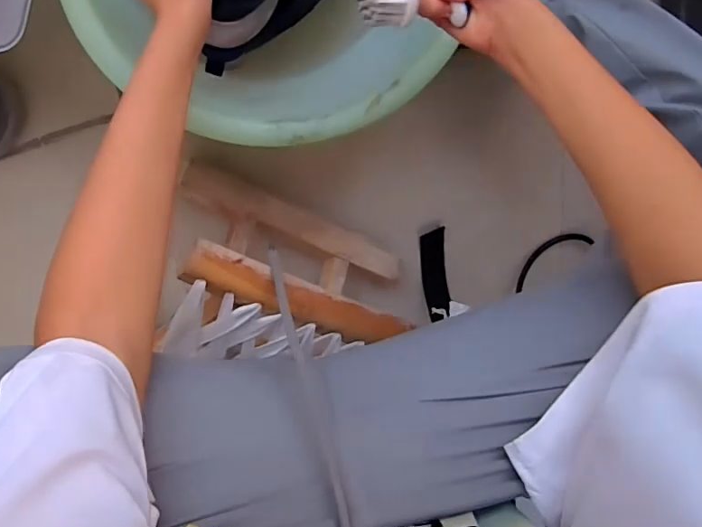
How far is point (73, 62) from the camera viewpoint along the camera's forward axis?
18.21 inches

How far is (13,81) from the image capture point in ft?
1.423

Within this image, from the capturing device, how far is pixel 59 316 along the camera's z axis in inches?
10.46

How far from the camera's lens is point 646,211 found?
0.799ft

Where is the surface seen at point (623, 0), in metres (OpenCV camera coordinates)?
(0.243, -0.217, 0.399)

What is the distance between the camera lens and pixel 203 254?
1.237 feet

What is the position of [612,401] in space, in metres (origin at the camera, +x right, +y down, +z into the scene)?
(0.117, 0.063, 0.223)

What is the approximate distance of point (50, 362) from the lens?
9.23 inches

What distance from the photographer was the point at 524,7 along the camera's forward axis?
0.971 ft

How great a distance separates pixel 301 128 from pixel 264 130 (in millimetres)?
31

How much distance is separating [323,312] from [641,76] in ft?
0.997

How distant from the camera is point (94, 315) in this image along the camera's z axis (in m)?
0.271

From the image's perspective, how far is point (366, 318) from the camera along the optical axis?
1.444 ft

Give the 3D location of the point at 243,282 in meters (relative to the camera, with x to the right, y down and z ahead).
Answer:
(-0.077, 0.014, 0.396)

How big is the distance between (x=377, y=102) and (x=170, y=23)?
0.196m

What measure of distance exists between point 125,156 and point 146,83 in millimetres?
53
